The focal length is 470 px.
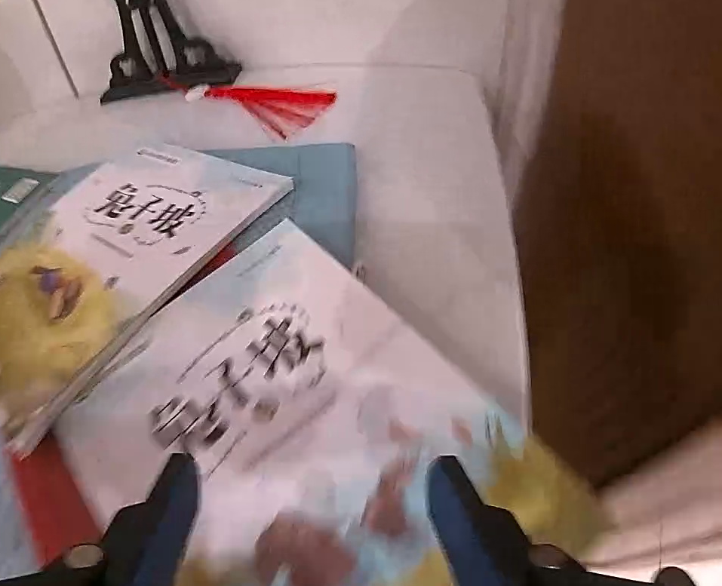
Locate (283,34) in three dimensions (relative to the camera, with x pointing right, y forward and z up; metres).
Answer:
(-0.067, 0.398, 0.254)

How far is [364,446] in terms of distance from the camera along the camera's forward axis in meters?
0.182

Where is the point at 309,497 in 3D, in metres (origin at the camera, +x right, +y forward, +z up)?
(-0.019, 0.170, -0.080)

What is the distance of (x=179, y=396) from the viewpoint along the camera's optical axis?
197 millimetres

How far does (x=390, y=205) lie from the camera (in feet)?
0.955

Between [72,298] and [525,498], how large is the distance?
25.9cm

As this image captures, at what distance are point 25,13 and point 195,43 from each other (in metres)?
0.223

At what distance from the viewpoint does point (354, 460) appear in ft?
0.587

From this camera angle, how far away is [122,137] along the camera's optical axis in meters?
0.369

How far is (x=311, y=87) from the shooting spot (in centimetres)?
39.6

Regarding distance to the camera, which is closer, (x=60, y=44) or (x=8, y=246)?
(x=8, y=246)

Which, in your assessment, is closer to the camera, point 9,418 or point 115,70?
point 9,418

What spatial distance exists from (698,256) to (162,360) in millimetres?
253

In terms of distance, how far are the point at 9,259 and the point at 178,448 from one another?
0.690ft

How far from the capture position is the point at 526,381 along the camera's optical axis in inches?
8.63

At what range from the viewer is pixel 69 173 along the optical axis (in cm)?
33.3

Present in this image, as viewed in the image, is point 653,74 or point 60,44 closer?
point 653,74

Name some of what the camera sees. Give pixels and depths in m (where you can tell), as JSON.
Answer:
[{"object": "brown wooden cabinet", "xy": [702, 150]}, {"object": "brown animal", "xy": [387, 504], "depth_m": 0.168}, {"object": "yellow-and-white picture book", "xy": [106, 262], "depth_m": 0.251}, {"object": "red tassel", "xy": [280, 105], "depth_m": 0.376}]
